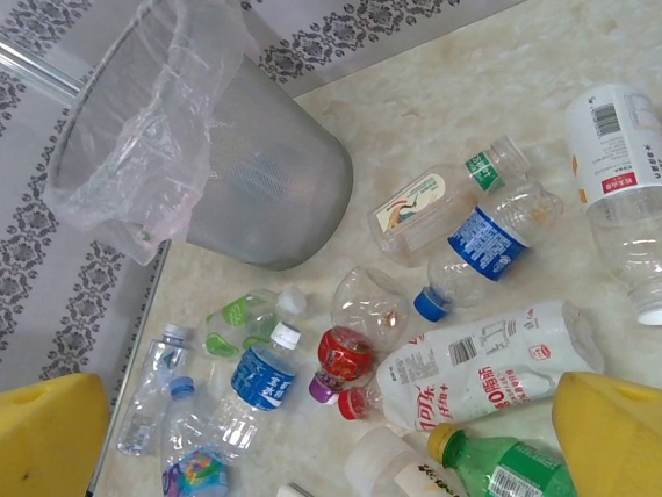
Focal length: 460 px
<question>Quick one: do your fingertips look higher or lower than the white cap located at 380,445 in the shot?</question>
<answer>In the shot, the fingertips appear higher than the white cap located at 380,445.</answer>
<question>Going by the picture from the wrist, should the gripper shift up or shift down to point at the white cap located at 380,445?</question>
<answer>For the fingers to point right at the white cap located at 380,445, the wrist-cam view says move down.</answer>
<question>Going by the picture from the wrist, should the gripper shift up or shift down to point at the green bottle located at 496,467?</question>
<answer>For the fingers to point right at the green bottle located at 496,467, the wrist-cam view says move down.</answer>
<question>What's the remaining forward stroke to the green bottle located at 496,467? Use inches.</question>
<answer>In the gripper's forward direction, the gap from the tips to the green bottle located at 496,467 measures 5.4 inches.</answer>
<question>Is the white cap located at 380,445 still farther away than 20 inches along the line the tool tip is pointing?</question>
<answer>no</answer>
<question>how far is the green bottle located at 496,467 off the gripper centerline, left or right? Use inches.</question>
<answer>The side-to-side move that centers the gripper on the green bottle located at 496,467 is 4.6 inches to the right.</answer>
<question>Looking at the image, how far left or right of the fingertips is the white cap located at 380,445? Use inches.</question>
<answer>The lateral move that lines the hand up with the white cap located at 380,445 is 1.8 inches to the right.</answer>
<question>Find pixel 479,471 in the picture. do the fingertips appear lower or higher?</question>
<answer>The fingertips are higher in the picture.</answer>
